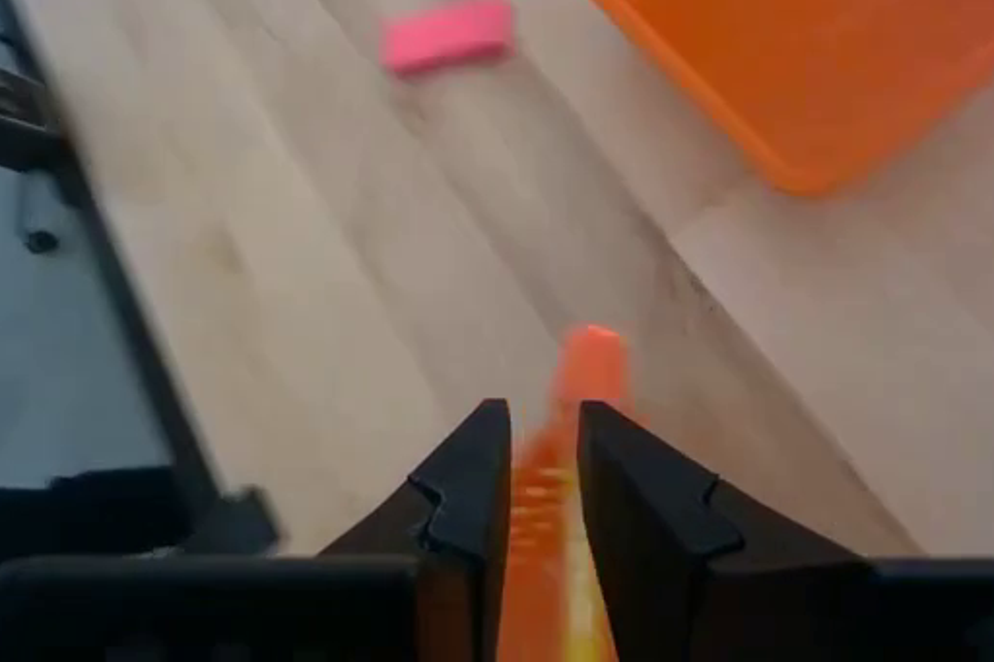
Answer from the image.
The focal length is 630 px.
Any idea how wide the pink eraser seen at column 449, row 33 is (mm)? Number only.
22

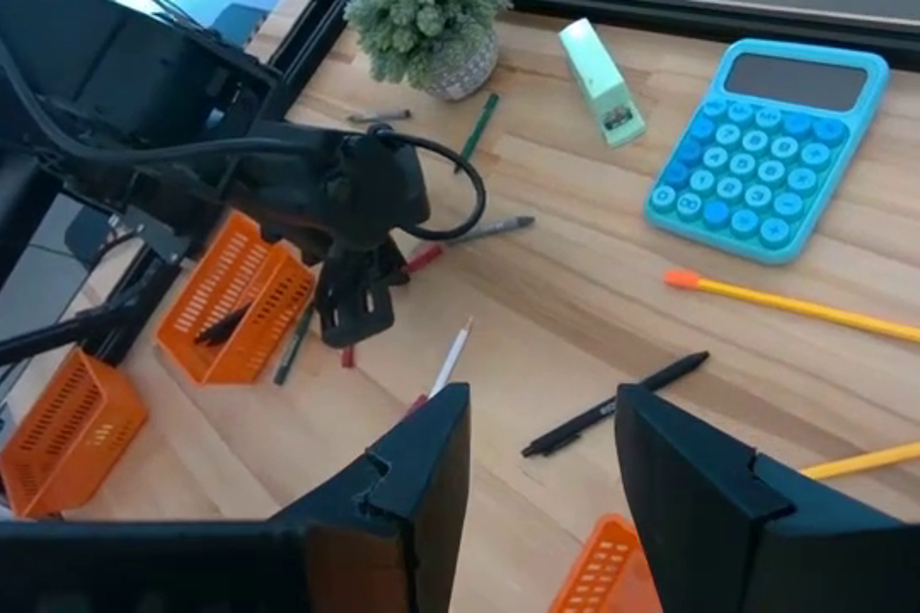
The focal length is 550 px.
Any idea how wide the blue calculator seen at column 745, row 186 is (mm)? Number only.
109

